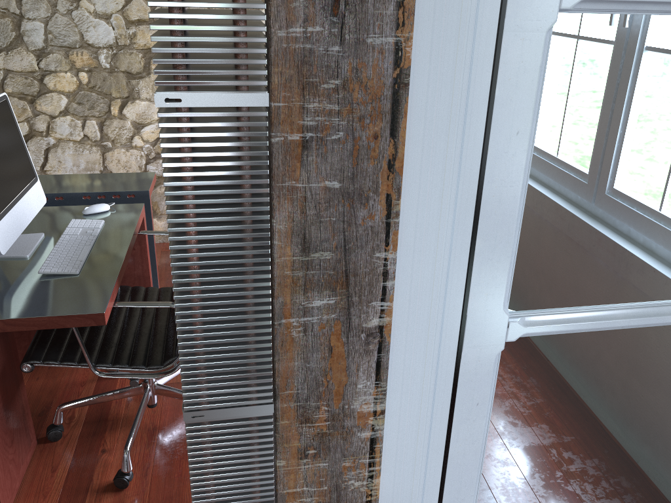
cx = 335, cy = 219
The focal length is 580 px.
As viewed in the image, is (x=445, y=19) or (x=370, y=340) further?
(x=370, y=340)

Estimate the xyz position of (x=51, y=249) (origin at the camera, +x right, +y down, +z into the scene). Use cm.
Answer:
(-96, 10, 197)

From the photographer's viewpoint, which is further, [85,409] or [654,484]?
[85,409]

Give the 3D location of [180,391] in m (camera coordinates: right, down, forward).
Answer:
(-0.58, 0.65, 2.18)

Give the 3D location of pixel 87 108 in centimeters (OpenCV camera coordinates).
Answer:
(-145, -65, 339)

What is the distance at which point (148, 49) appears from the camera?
11.0ft

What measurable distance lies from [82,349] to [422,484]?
4.25 feet

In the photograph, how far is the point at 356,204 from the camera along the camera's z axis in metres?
0.67

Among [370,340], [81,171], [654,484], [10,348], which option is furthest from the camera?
[81,171]

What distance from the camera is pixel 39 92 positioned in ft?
10.9

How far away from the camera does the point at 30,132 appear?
339cm

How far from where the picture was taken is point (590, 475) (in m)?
0.95

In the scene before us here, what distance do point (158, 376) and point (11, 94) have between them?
2.26m

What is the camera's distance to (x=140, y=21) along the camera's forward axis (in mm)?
3274

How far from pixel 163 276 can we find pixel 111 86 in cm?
115

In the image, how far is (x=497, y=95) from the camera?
0.66 metres

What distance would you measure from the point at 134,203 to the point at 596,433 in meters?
2.14

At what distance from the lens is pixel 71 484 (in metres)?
1.97

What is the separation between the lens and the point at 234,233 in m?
0.65

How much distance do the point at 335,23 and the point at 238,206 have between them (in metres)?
0.22

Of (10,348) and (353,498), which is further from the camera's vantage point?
(10,348)

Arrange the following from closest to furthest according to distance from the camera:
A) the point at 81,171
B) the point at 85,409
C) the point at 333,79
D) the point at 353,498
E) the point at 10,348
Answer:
1. the point at 333,79
2. the point at 353,498
3. the point at 10,348
4. the point at 85,409
5. the point at 81,171
